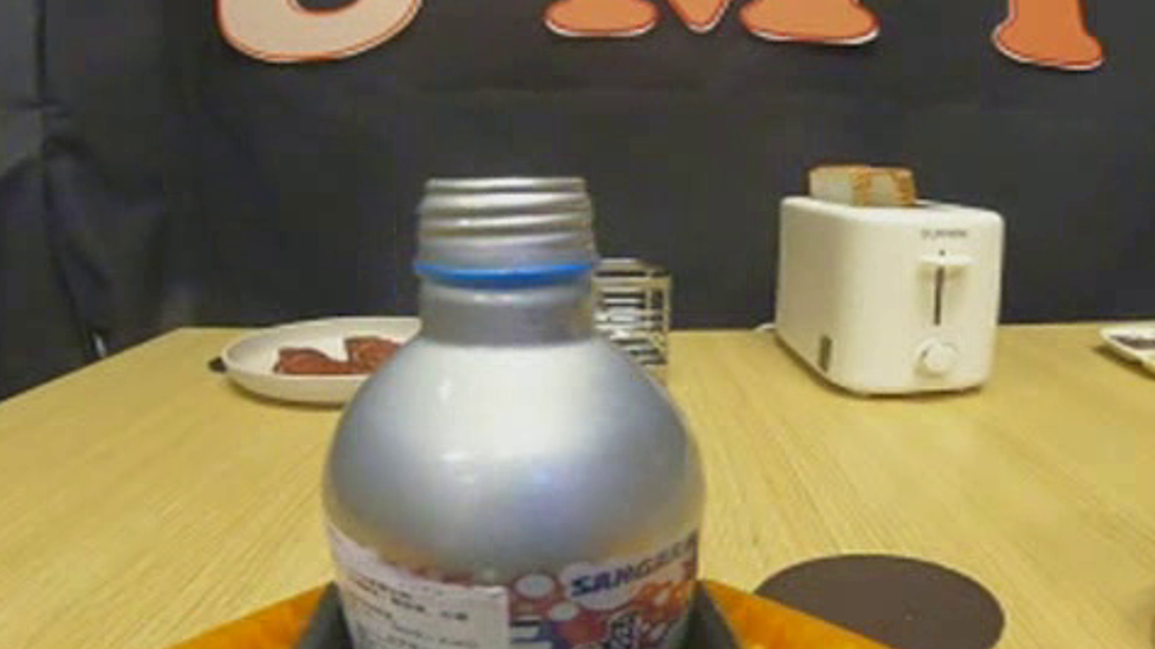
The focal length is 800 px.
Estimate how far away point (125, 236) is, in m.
0.97
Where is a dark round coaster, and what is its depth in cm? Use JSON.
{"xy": [900, 601], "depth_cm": 26.9}
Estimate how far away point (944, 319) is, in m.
0.50
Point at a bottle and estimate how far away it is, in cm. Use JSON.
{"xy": [511, 467], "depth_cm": 11.8}
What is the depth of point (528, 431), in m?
0.12
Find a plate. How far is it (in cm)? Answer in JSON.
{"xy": [317, 390], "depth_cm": 54.9}
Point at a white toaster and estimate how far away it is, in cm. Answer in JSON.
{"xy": [891, 273], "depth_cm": 50.6}
